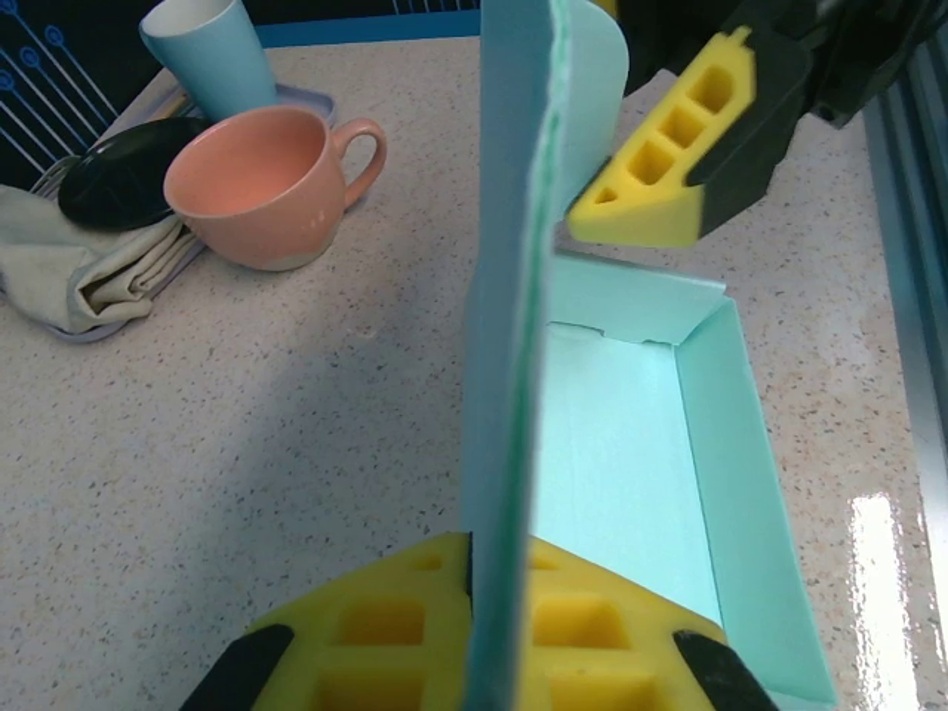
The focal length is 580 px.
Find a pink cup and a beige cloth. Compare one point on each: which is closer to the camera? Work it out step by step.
Pink cup: pixel (258, 185), depth ≈ 43.8 cm
Beige cloth: pixel (77, 280), depth ≈ 37.8 cm
Comparison: 37.8 < 43.8
Closer: beige cloth
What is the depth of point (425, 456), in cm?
32.4
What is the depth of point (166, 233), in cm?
42.1
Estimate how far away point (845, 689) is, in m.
0.23
